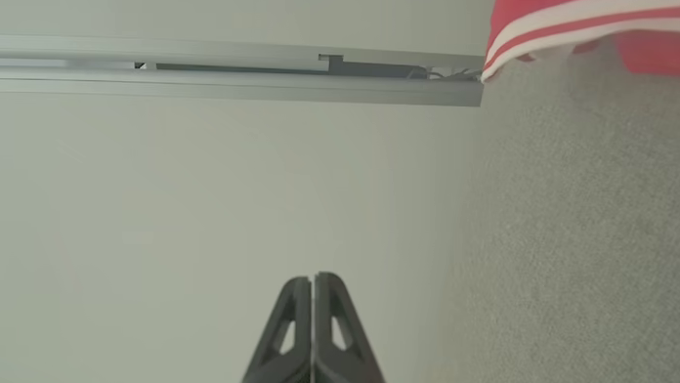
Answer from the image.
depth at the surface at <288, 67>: 53.1 centimetres.
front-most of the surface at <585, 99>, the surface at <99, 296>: The surface at <585, 99>.
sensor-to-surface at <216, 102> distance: 53.9 centimetres.
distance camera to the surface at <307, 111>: 55.1 centimetres.
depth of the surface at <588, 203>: 24.0 centimetres.
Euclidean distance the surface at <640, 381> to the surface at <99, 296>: 64.0 centimetres.
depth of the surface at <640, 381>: 19.2 centimetres.
